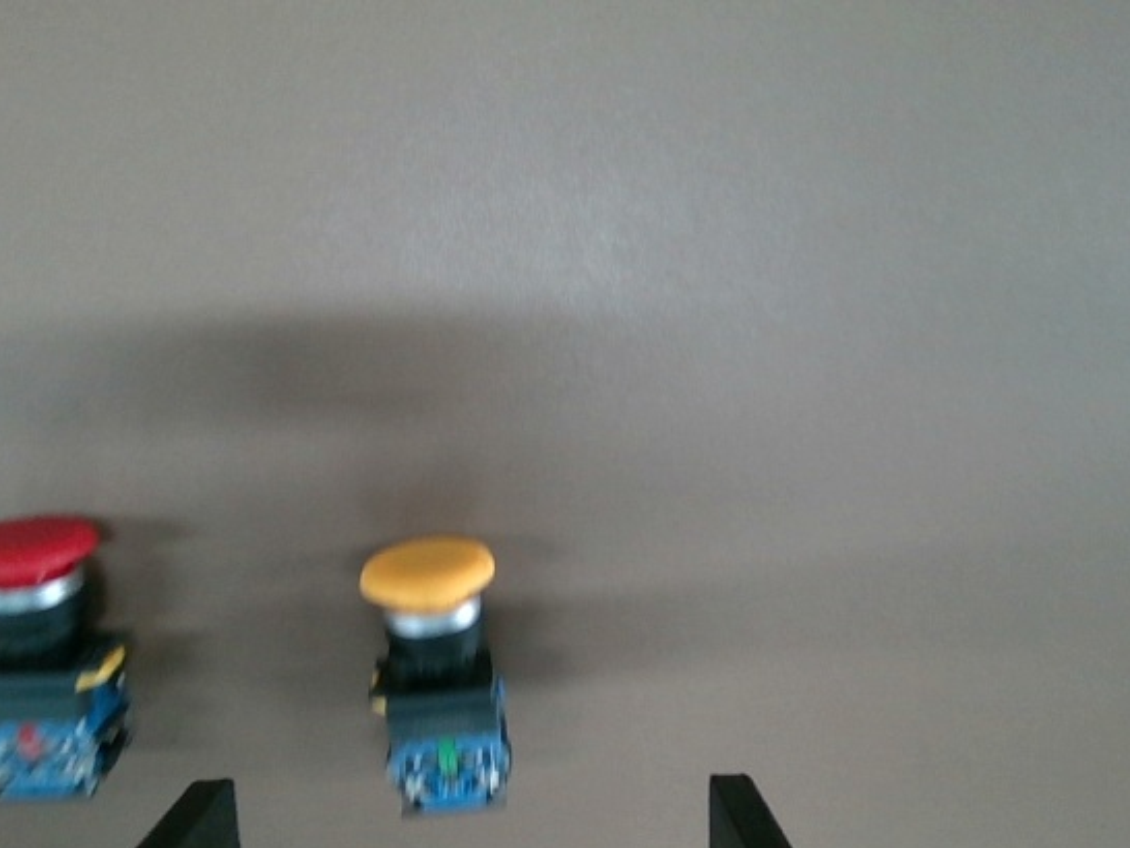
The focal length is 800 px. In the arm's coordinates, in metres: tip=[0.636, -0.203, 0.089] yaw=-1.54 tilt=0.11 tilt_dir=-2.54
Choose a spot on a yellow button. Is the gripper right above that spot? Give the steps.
Yellow button: at (431, 673)
Spot straight below the gripper: (471, 647)
Error right in the image: about -0.012 m
Error up in the image: about -0.008 m
Image right, in the arm's axes = (cos(yaw), sin(yaw)) = (cos(-1.54), sin(-1.54)) = (0.031, -1.000)
Image up, in the arm's axes = (-sin(yaw), cos(yaw)) = (1.000, 0.031)
Move = error right * image right + error up * image up = -0.012 * (0.031, -1.000) + (-0.008) * (1.000, 0.031) = (-0.008, 0.012) m
New position = tip + move = (0.636, -0.203) + (-0.008, 0.012) = (0.628, -0.191) m
Distance to move = sqrt((-0.008)^2 + 0.012^2) = 0.014 m
Lined up (within 0.02 m)? 0.014 < 0.02, so yes
